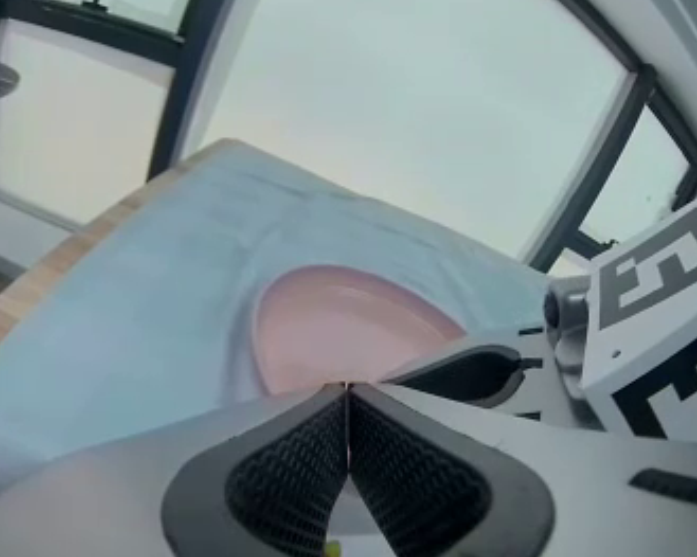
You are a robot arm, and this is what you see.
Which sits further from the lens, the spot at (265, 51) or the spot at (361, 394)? the spot at (265, 51)
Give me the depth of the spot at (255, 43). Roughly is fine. 86 centimetres
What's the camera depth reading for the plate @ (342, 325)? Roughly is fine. 33 centimetres
